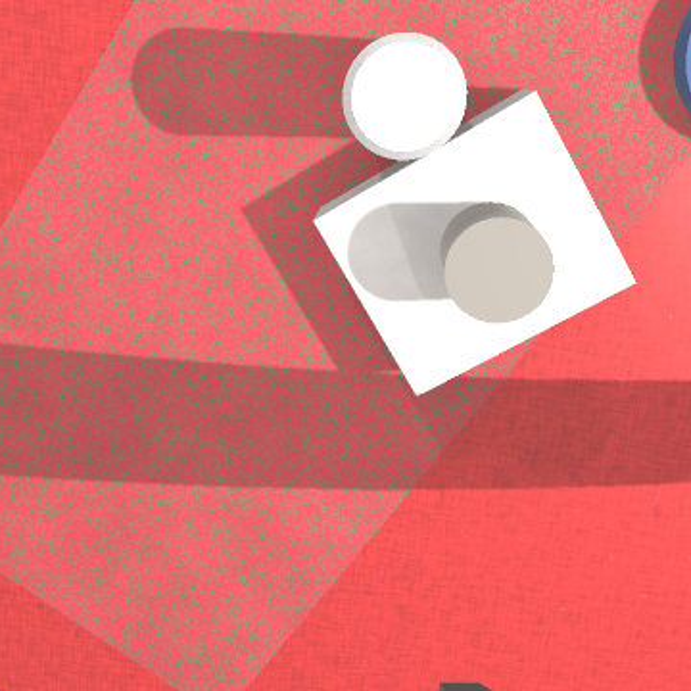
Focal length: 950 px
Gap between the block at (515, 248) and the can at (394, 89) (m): 0.007
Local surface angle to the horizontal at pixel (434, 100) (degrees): 0
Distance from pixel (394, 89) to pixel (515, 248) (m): 0.098
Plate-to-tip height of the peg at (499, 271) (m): 0.053
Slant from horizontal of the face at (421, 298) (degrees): 0
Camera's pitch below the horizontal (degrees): 73
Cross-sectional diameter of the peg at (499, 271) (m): 0.051
